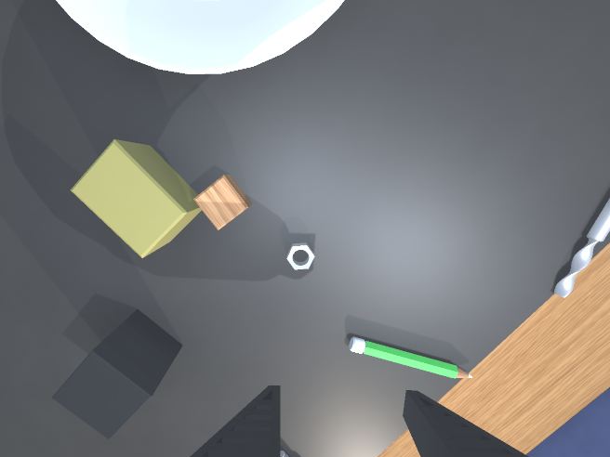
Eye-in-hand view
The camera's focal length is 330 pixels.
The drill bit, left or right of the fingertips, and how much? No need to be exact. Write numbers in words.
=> One hundred seventy-one millimetres right
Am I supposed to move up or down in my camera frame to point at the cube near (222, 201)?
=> Up
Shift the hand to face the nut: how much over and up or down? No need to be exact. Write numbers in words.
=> Eleven millimetres left / thirty millimetres up
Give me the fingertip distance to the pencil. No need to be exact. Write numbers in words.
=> One hundred twenty millimetres
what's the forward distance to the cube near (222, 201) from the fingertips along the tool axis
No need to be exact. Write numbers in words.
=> Eighty-one millimetres
